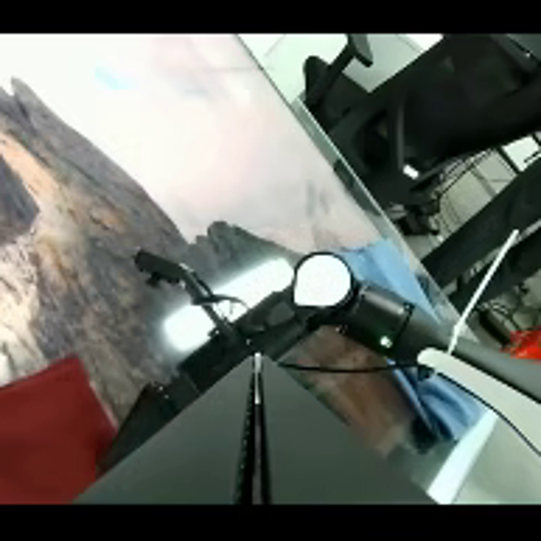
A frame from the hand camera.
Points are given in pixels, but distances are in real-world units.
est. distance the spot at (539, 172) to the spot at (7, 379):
1.805 meters
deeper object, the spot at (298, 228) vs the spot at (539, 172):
The spot at (539, 172)
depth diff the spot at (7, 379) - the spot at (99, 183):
-0.212 meters
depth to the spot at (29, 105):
0.823 meters
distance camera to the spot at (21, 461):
0.569 meters
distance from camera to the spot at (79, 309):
0.704 meters
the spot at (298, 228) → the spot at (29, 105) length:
0.435 meters
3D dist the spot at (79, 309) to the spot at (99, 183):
0.192 meters
